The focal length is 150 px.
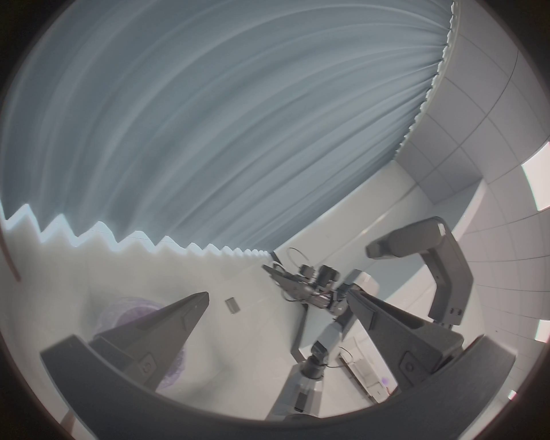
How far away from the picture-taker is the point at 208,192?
0.671m

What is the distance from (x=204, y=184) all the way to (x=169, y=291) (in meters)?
0.590

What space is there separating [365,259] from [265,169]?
208.6 centimetres

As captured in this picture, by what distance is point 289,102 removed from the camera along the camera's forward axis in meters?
0.522

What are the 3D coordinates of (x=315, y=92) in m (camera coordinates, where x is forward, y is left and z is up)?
(0.513, -0.182, 0.567)

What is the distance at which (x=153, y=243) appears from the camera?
28.91 inches

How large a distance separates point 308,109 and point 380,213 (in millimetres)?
2138

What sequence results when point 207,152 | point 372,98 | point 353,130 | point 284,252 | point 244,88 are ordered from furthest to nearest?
point 284,252 > point 353,130 > point 372,98 > point 207,152 > point 244,88

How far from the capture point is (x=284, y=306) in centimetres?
159.1

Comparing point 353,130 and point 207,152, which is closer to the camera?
point 207,152

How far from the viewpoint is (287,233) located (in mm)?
2051

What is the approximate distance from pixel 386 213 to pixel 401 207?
302mm

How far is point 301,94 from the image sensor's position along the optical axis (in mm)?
502

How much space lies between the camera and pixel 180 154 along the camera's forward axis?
0.450 meters

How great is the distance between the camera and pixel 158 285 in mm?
604

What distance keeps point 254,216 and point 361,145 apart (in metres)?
1.110

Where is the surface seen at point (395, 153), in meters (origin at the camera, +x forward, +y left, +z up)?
(1.847, -1.951, 1.088)

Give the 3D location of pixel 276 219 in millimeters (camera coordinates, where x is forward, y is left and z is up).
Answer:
(1428, -22, 13)

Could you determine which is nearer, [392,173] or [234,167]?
[234,167]

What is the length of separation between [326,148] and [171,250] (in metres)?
1.209

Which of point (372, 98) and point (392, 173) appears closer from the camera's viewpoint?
point (372, 98)

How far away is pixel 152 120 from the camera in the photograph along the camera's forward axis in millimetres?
282

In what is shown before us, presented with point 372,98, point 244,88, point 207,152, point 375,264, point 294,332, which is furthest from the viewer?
point 375,264
